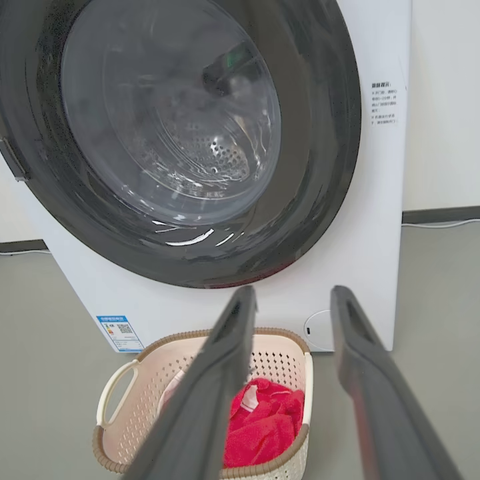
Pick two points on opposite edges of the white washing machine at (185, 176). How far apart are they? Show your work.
Physical size: about 57.4 cm
Opposite edges: (14, 176), (401, 176)
Size in the image = 401 - 14 = 387 px
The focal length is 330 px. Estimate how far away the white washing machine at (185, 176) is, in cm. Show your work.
Depth = focal length * physical size / size in the image = 330 * 57.4 / 387 = 48.9 cm
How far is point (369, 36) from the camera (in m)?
0.384
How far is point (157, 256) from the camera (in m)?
0.555
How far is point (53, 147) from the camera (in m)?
0.496
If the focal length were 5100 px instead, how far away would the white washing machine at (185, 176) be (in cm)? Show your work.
Depth = focal length * physical size / size in the image = 5100 * 57.4 / 387 = 756.4 cm
